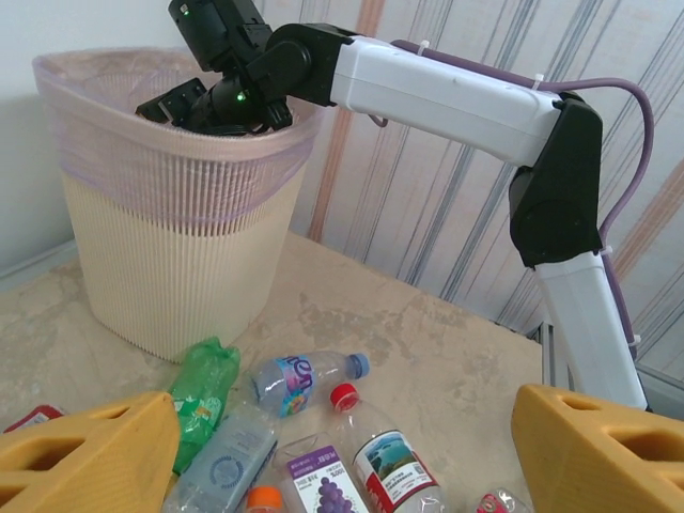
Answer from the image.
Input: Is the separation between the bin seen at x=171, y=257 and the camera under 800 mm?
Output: yes
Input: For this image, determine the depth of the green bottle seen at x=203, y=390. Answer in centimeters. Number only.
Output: 42.3
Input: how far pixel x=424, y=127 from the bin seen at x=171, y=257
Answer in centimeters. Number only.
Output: 26.5
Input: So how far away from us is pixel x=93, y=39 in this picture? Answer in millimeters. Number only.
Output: 611
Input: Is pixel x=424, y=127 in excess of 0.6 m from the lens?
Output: no
